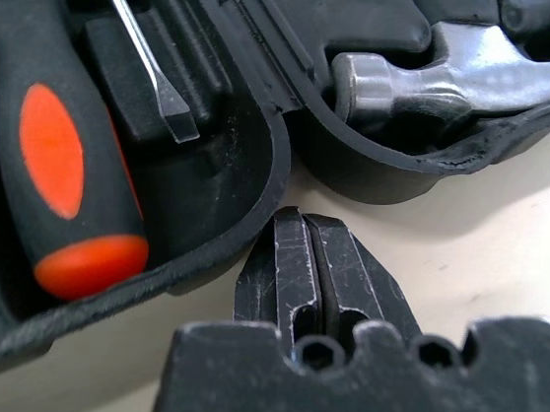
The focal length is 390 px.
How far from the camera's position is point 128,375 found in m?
0.090

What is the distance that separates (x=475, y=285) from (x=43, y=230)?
11.1 centimetres

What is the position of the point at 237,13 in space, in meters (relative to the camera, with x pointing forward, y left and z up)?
(0.112, 0.011, 0.055)

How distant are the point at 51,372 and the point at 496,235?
0.128 m

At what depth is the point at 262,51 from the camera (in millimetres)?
108

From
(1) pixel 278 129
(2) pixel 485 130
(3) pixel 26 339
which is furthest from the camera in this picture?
(2) pixel 485 130

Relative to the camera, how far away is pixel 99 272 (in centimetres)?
7.7

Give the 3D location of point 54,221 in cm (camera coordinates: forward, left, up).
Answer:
(7.7, 4.4, -0.3)

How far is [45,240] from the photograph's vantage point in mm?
77

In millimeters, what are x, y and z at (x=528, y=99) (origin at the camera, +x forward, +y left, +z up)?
(116, -76, 32)

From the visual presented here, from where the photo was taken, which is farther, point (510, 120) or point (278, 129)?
point (510, 120)

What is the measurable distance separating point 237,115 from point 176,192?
26mm

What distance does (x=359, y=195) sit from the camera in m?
0.117

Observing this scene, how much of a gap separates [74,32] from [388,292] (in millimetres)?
105

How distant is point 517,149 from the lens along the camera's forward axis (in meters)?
0.116

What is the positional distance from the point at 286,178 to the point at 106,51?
0.219 ft

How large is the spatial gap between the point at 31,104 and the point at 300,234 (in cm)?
6.7

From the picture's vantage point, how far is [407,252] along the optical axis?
0.372 feet

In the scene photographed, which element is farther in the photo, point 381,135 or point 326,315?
point 381,135

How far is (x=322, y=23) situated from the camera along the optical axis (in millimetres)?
117

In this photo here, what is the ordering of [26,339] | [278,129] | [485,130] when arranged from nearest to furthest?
[26,339] < [278,129] < [485,130]

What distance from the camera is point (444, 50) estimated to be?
12.2 centimetres

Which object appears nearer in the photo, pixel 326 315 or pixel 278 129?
pixel 326 315
